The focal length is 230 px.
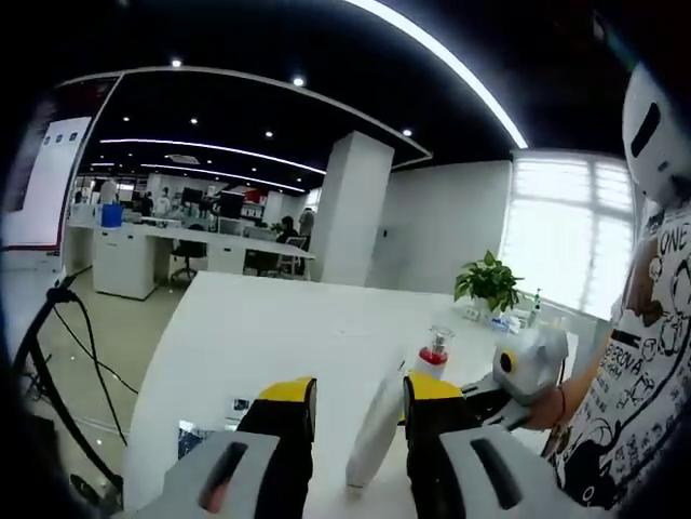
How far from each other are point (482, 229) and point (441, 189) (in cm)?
98.4

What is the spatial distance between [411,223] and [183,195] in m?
4.99

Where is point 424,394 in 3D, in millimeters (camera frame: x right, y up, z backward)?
(29, -51, -85)

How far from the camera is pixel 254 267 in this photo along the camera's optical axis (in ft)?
9.97

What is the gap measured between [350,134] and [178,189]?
4.95m

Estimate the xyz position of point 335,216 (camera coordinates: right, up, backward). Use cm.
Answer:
(-26.4, 72.2, -281.9)

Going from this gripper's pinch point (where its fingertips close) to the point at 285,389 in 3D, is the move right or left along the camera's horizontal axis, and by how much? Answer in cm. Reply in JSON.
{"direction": "left", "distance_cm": 2.8}

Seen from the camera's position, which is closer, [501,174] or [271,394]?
[271,394]

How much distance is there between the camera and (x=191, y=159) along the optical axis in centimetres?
392.0

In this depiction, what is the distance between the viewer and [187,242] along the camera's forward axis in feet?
8.15

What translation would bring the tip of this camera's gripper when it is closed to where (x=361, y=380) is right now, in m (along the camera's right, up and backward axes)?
(0.012, -0.156, -0.288)

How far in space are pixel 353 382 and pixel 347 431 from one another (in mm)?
135

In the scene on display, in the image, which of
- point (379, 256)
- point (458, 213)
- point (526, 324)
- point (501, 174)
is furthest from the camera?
point (379, 256)

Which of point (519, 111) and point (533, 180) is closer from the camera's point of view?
point (519, 111)

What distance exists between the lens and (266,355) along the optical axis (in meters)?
0.42

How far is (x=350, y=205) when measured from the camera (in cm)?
288.0

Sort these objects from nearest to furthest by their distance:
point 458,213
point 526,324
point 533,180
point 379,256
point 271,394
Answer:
point 271,394 < point 526,324 < point 533,180 < point 458,213 < point 379,256

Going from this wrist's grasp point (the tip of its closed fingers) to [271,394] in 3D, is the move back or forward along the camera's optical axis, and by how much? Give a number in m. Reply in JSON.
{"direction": "back", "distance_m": 0.040}

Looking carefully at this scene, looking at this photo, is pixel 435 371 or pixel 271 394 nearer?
pixel 271 394

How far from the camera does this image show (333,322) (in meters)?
0.68

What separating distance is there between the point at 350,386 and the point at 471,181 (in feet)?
10.16

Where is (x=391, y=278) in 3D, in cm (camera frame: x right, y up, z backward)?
(57.6, -7.3, -369.7)

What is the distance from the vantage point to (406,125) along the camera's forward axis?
2483 millimetres

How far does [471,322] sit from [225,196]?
4.79 meters

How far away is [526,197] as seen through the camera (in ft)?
6.45

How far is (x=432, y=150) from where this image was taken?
9.733 feet

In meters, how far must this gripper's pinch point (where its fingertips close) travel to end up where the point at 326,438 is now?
0.21
